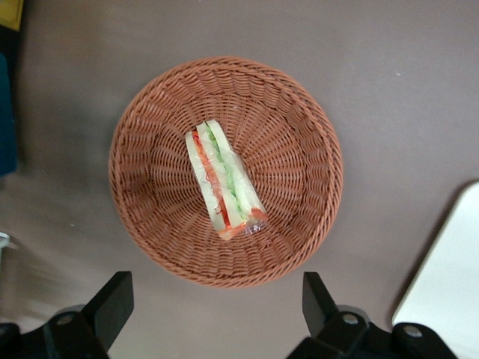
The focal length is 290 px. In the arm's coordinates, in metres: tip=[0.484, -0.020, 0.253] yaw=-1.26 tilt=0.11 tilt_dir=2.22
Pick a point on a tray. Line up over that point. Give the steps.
Tray: pixel (450, 284)
Going straight down, the gripper lands at: (242, 208)
Error right in the picture ≈ 0.287 m
Error up in the picture ≈ -0.145 m
Picture right, in the arm's axes = (cos(yaw), sin(yaw)) = (cos(-1.26), sin(-1.26)) = (0.306, -0.952)
Picture up, in the arm's axes = (-sin(yaw), cos(yaw)) = (0.952, 0.306)
Move = error right × picture right + error up × picture up = 0.287 × (0.306, -0.952) + (-0.145) × (0.952, 0.306) = (-0.050, -0.318) m
New position = tip + move = (0.484, -0.020) + (-0.050, -0.318) = (0.434, -0.338) m
Distance to move = √((-0.050)² + (-0.318)²) = 0.322 m
Already lined up (within 0.02 m)? 0.322 ≥ 0.02, so no
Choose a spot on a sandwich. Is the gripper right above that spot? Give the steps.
Sandwich: pixel (224, 183)
Going straight down, the gripper lands at: (242, 208)
Error right in the picture ≈ -0.023 m
Error up in the picture ≈ 0.021 m
Picture right, in the arm's axes = (cos(yaw), sin(yaw)) = (cos(-1.26), sin(-1.26)) = (0.306, -0.952)
Picture up, in the arm's axes = (-sin(yaw), cos(yaw)) = (0.952, 0.306)
Move = error right × picture right + error up × picture up = -0.023 × (0.306, -0.952) + 0.021 × (0.952, 0.306) = (0.013, 0.028) m
New position = tip + move = (0.484, -0.020) + (0.013, 0.028) = (0.497, 0.008) m
Distance to move = √(0.013² + 0.028²) = 0.031 m
Lined up (within 0.02 m)? 0.031 ≥ 0.02, so no
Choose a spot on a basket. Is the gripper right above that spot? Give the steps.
Basket: pixel (300, 150)
Going straight down, the gripper lands at: (242, 208)
Error right in the picture ≈ 0.067 m
Error up in the picture ≈ 0.049 m
Picture right, in the arm's axes = (cos(yaw), sin(yaw)) = (cos(-1.26), sin(-1.26)) = (0.306, -0.952)
Picture up, in the arm's axes = (-sin(yaw), cos(yaw)) = (0.952, 0.306)
Move = error right × picture right + error up × picture up = 0.067 × (0.306, -0.952) + 0.049 × (0.952, 0.306) = (0.067, -0.049) m
New position = tip + move = (0.484, -0.020) + (0.067, -0.049) = (0.551, -0.069) m
Distance to move = √(0.067² + (-0.049)²) = 0.083 m
Lined up (within 0.02 m)? 0.083 ≥ 0.02, so no
